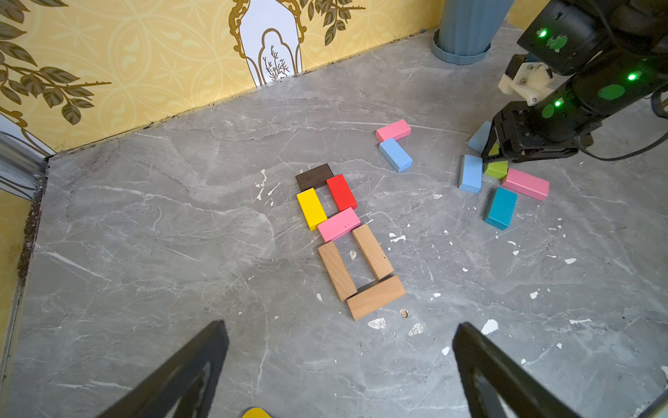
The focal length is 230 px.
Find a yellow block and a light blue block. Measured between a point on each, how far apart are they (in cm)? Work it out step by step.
Yellow block: pixel (309, 202), depth: about 36.9 cm
Light blue block: pixel (393, 151), depth: about 41.0 cm
Difference across the image: about 16.4 cm
Depth difference = 41.0 - 36.9 = 4.1 cm
Distance = sqrt(difference across the image^2 + depth difference^2) = sqrt(16.4^2 + 4.1^2) = 16.9 cm
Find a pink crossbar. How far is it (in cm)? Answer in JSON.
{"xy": [518, 182], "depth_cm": 36.7}
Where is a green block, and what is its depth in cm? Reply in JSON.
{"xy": [495, 169], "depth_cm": 37.9}
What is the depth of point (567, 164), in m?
0.395
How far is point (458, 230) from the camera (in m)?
0.349
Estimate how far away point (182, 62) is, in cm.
46.6
